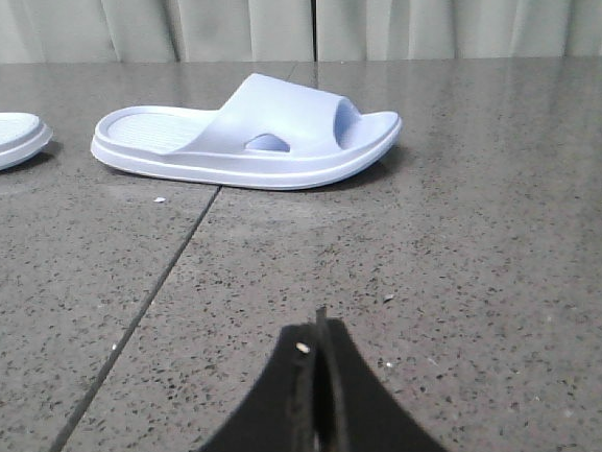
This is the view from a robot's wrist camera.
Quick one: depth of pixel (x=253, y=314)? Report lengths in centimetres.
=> 24.2
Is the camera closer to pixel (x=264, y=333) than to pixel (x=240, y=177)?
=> Yes.
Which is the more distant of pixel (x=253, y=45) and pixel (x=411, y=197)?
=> pixel (x=253, y=45)
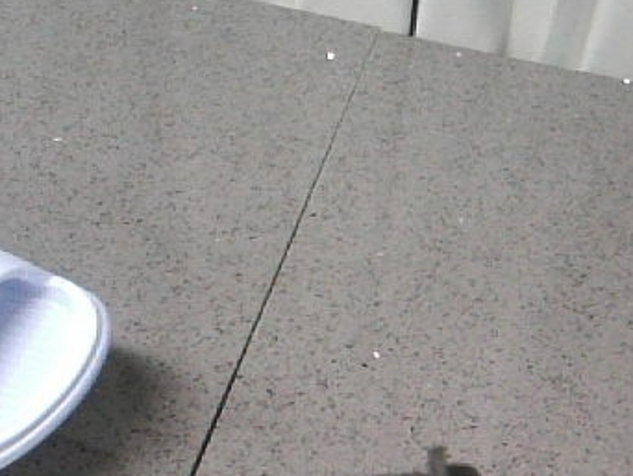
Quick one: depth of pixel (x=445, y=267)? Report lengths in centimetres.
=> 51.0
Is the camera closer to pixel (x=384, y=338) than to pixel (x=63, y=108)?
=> Yes.
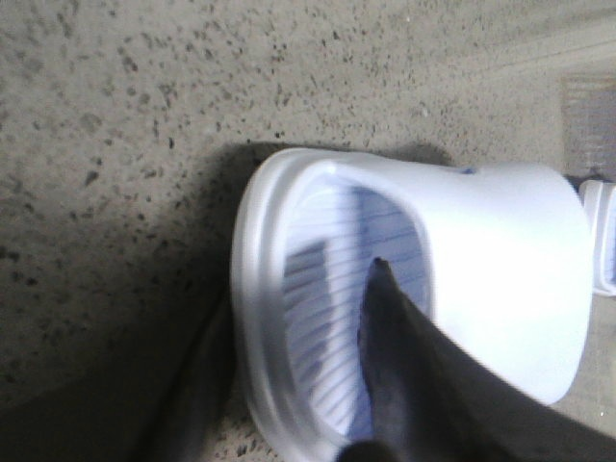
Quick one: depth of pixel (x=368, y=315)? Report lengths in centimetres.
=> 11.7
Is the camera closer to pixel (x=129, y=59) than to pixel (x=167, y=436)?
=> No.
